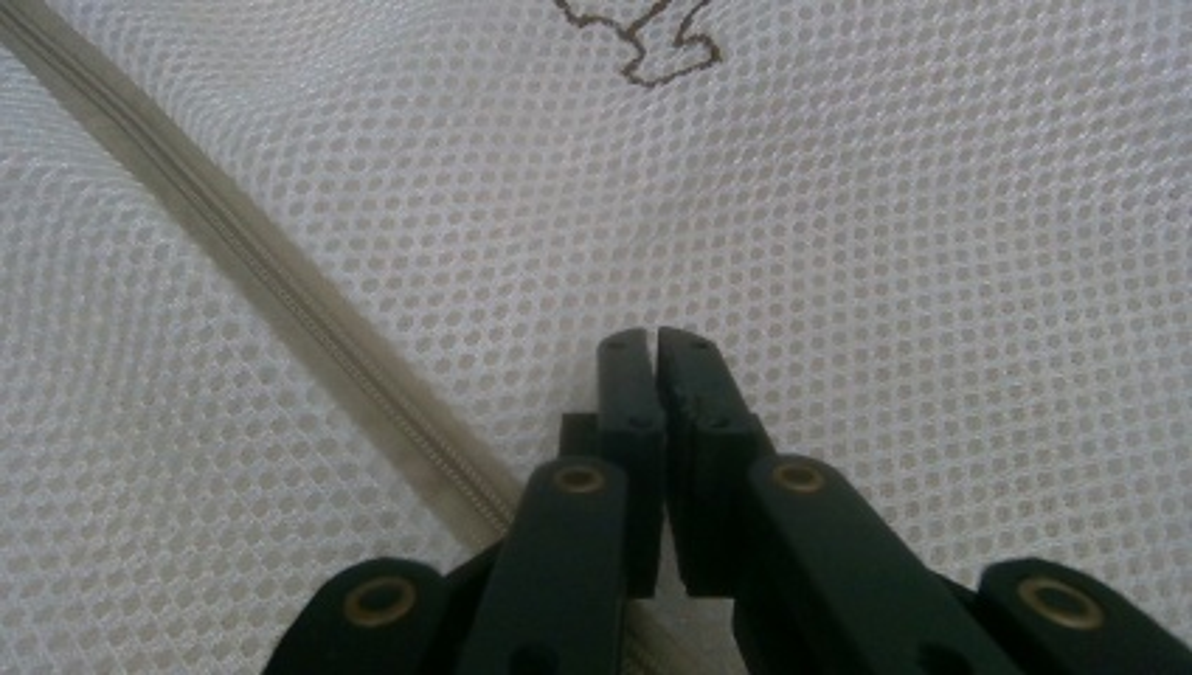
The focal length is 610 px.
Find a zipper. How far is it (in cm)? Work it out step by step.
Pixel: (465, 485)
Endpoints: (237, 281), (285, 237)
Size in the image = √((285 - 237)² + (281 - 237)²) = 65 px
Physical size ≈ 1.1 cm
Distance from the camera = focal length · physical size / size in the image = 610 · 1.1 / 65 = 10.3 cm
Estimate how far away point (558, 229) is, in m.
0.113
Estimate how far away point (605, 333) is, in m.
0.110
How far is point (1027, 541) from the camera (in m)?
0.097
